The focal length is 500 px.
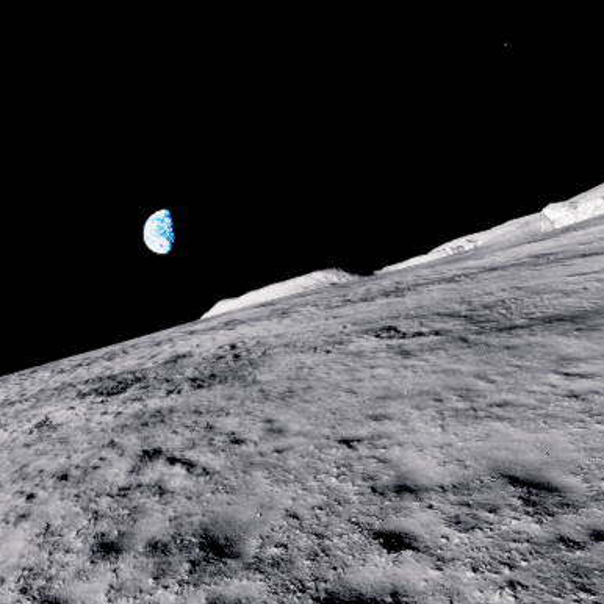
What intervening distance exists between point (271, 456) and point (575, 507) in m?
5.39

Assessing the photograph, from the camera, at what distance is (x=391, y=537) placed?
237 inches

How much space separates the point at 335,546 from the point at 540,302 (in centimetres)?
1398

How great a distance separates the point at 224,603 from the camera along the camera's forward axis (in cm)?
571

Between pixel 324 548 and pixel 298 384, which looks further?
pixel 298 384

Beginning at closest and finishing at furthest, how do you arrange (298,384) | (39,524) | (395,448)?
1. (395,448)
2. (39,524)
3. (298,384)

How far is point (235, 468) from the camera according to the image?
9.37 m

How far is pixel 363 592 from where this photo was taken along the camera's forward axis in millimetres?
5233

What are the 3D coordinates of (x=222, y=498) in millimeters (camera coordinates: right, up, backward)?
(-1172, -3061, -8285)

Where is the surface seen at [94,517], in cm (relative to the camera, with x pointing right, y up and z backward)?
(-332, -351, -897)

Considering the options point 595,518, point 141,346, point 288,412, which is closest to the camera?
point 595,518

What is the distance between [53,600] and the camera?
6763mm

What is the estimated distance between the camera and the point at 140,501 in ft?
29.8

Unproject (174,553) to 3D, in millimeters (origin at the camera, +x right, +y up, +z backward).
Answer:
(-1603, -3262, -7032)

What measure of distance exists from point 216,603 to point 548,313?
522 inches

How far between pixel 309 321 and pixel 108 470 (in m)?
18.3

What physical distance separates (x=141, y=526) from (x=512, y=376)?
7.46 meters

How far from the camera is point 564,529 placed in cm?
526

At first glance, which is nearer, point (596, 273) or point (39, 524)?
point (39, 524)

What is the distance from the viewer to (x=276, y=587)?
5.72 m

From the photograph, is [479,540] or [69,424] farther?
[69,424]

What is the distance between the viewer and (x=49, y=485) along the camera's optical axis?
11.3 meters

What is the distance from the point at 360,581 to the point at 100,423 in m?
12.6
